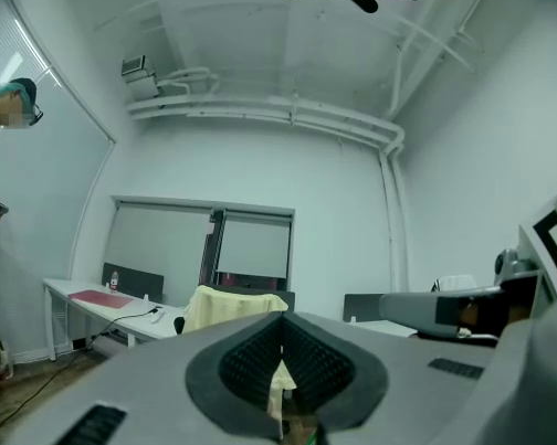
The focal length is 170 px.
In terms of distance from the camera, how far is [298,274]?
55.28 inches

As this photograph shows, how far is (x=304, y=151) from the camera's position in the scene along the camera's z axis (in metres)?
1.835

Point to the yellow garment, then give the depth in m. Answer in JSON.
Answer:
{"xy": [233, 308], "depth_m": 0.468}

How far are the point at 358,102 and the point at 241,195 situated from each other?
2.142 metres

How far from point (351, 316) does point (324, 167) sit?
153.3cm

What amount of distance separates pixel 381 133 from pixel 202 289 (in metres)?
2.604

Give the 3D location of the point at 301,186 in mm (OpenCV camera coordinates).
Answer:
(231, -376, 1685)

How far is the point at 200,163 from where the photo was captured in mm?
1682

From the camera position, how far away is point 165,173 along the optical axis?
1.615 metres

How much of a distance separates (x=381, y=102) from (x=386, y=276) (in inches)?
92.88

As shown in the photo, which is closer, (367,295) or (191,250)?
(367,295)

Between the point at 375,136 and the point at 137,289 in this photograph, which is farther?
the point at 375,136

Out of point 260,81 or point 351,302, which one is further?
point 260,81

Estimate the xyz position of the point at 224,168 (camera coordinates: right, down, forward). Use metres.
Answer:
(-0.563, -0.574, 1.682)

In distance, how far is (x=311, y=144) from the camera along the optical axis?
6.188 feet

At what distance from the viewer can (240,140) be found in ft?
5.962

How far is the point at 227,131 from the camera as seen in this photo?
6.071 feet

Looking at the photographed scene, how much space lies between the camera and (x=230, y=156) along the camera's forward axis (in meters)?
1.739
